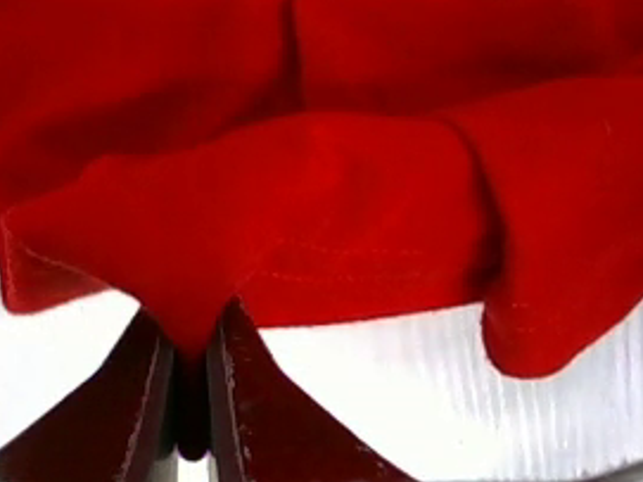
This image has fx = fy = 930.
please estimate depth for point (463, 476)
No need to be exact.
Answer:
around 0.24 m
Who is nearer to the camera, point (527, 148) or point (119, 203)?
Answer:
point (119, 203)
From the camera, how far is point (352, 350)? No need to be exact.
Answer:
around 0.22 m
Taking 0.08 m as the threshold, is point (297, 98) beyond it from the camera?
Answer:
yes
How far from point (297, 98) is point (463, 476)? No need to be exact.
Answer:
around 0.11 m
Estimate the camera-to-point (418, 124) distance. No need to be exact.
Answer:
around 0.16 m
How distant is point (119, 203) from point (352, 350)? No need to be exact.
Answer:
around 0.10 m
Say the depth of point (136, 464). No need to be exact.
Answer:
around 0.08 m
